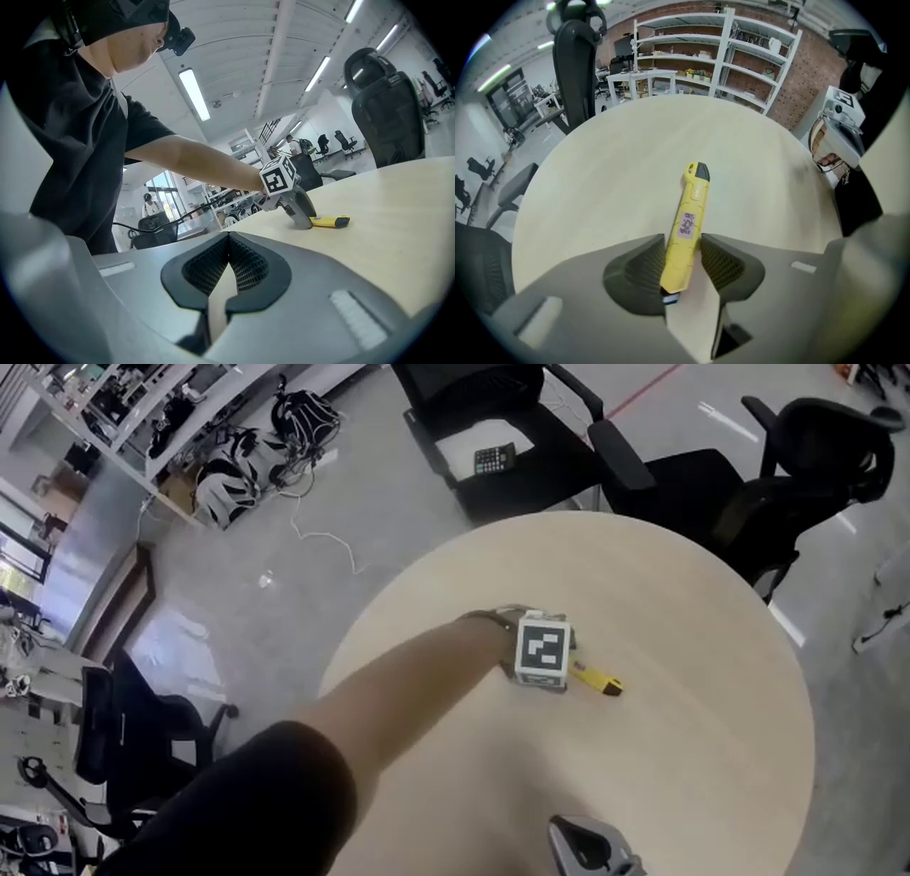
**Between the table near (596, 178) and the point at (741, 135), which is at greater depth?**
point at (741, 135)

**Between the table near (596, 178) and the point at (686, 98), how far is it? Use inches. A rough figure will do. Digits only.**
16

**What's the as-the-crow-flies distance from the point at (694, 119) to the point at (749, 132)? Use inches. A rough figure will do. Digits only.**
6

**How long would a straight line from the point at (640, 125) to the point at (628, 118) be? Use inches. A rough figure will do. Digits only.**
2

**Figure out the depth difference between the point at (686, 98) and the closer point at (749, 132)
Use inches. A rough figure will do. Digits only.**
3

